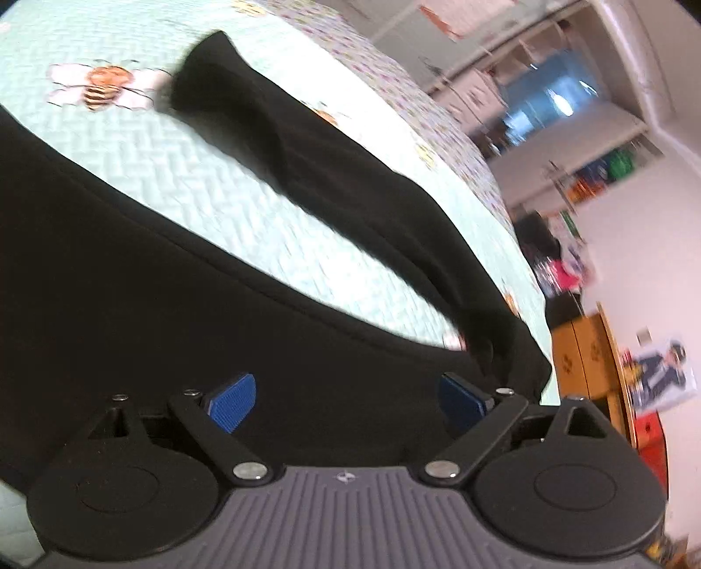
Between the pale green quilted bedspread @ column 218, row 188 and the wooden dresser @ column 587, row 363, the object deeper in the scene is the wooden dresser.
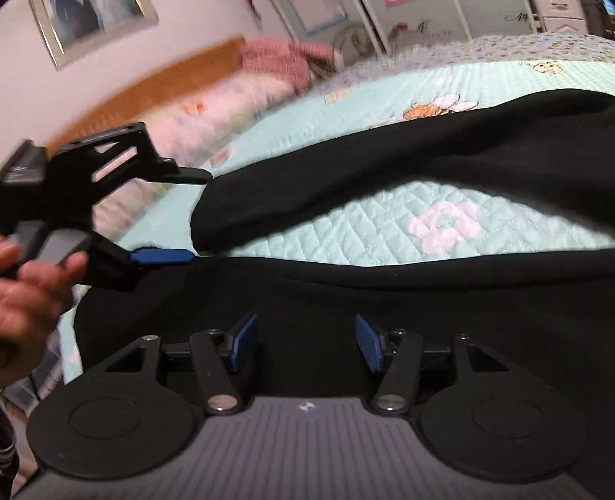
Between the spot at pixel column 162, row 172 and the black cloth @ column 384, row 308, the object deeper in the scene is the spot at pixel column 162, row 172.
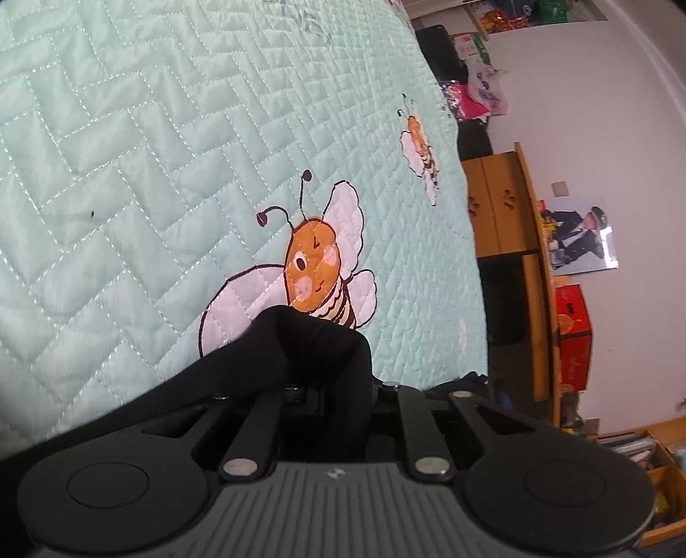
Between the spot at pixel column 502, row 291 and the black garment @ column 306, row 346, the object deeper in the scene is the spot at pixel column 502, row 291.
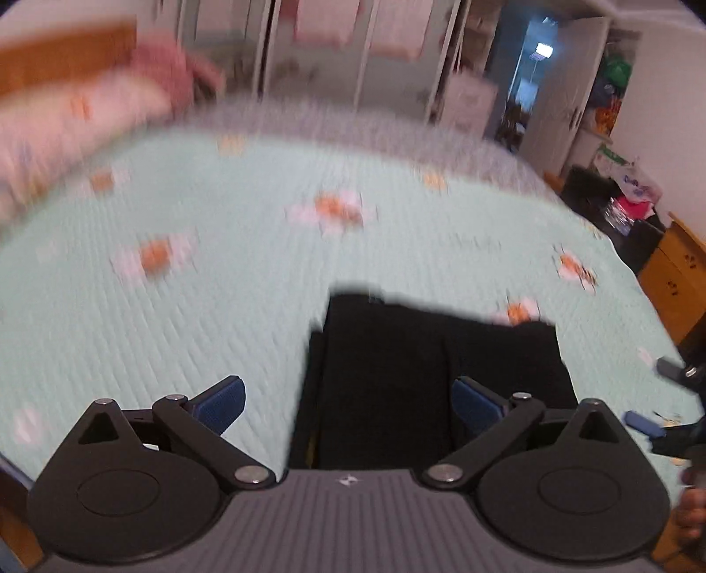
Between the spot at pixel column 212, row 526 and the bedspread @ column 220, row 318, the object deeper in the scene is the bedspread @ column 220, row 318.
